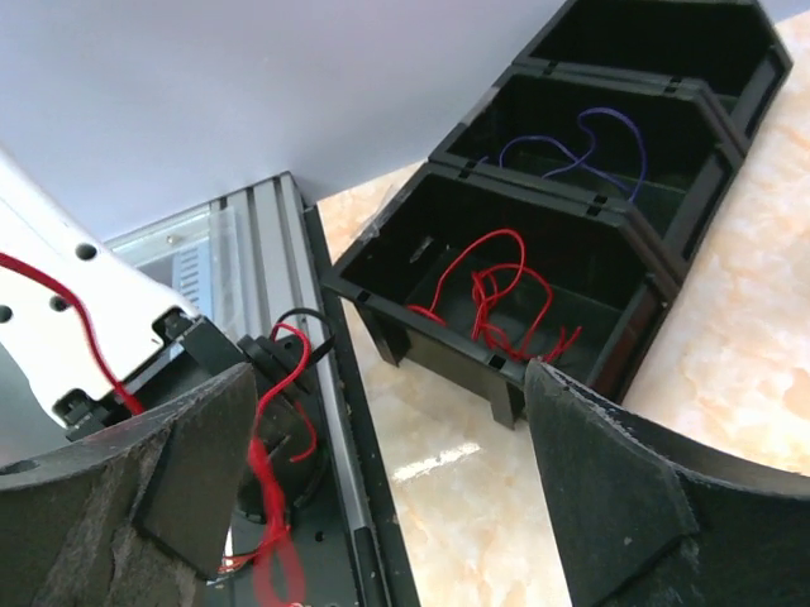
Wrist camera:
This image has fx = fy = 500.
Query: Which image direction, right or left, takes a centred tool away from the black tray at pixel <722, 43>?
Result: left
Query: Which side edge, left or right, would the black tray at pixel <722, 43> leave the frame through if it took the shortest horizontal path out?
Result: right
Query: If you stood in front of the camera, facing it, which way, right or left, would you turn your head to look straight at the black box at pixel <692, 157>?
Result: left
